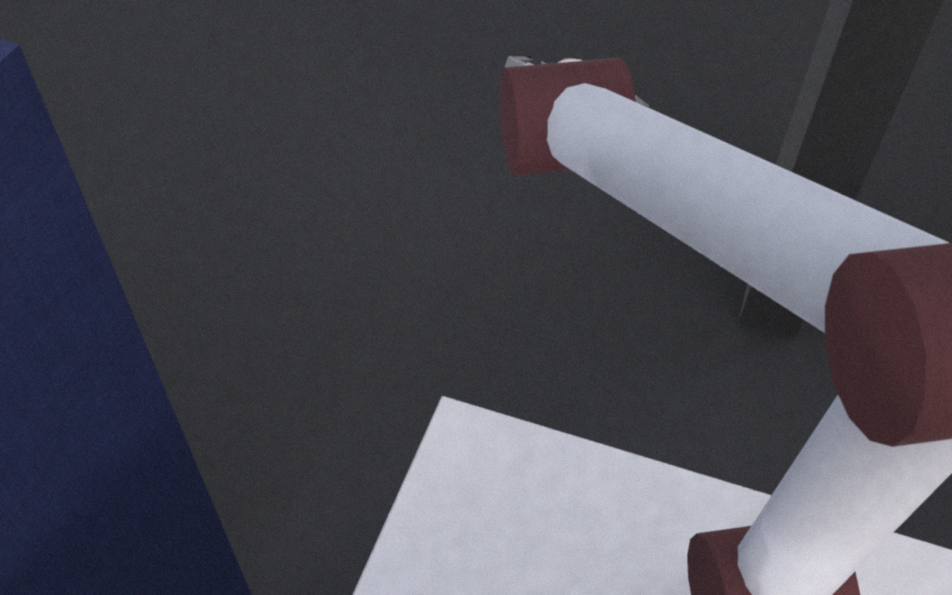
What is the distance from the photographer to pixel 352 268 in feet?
6.579

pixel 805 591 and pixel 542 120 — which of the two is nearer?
pixel 805 591

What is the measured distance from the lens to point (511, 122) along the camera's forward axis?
61.7 cm

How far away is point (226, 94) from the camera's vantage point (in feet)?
7.748

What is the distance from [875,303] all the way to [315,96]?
2150mm

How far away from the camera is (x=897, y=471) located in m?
0.381

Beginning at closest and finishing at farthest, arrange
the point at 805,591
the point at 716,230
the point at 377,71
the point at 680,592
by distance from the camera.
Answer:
the point at 716,230, the point at 805,591, the point at 680,592, the point at 377,71

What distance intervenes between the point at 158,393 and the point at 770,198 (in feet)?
2.729

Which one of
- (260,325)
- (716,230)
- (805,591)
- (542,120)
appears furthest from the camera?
(260,325)

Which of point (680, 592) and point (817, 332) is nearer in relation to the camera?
point (680, 592)

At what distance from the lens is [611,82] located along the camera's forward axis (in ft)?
1.975

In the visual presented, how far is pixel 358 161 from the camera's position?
7.264 feet

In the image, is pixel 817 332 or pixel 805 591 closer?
pixel 805 591

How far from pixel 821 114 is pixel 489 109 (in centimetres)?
98.4

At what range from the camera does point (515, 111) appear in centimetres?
59.9

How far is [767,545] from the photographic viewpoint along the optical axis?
490 mm

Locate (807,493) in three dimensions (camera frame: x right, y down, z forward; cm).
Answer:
(14.9, 8.8, 43.6)

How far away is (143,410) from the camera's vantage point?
1.058 meters

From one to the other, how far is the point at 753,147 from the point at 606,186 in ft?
6.008

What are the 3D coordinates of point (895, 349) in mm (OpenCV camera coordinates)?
(141, 18, 326)

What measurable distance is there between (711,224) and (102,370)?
0.711 m

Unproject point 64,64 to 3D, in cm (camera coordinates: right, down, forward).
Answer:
(-103.4, -58.6, 242.9)

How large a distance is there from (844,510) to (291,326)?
1579mm
